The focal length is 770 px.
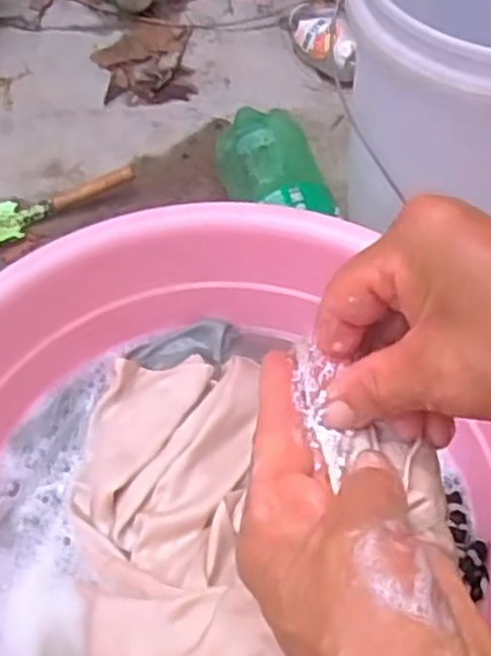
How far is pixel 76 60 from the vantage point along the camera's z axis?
1051mm

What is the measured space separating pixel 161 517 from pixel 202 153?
1.625 ft

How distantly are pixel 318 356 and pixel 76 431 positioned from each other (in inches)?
15.85

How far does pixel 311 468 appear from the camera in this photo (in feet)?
0.97

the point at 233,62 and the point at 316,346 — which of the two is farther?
the point at 233,62

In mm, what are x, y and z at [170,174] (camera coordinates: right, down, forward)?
(-91, -187, 928)

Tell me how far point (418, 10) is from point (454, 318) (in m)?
0.58

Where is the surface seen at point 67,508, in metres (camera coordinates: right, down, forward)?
(-0.143, 0.145, 0.625)

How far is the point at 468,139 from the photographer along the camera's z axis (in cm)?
62.6

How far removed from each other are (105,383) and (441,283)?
0.47 meters

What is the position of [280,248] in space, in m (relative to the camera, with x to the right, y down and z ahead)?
(0.029, -0.067, 0.647)

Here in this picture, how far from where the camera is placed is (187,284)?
2.204 ft

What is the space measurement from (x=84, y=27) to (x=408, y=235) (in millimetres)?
951

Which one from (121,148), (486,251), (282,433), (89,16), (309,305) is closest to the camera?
(486,251)

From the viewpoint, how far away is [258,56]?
3.389ft

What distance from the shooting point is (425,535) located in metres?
0.29

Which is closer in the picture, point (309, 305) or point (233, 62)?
point (309, 305)

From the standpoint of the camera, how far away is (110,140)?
961 millimetres

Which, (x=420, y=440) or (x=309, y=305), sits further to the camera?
(x=309, y=305)

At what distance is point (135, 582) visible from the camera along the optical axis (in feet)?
1.87

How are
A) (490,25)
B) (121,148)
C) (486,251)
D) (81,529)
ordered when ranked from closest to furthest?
(486,251)
(81,529)
(490,25)
(121,148)

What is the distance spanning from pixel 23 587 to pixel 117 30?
79.4 centimetres

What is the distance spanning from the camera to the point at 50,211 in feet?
2.91
